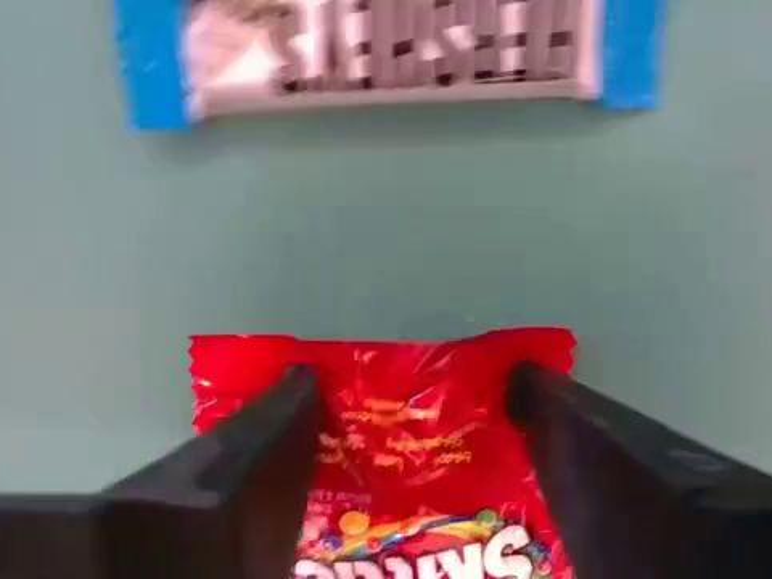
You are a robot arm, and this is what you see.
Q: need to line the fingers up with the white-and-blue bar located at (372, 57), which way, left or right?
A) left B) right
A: A) left
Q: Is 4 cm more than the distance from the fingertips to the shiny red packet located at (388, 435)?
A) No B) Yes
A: B) Yes
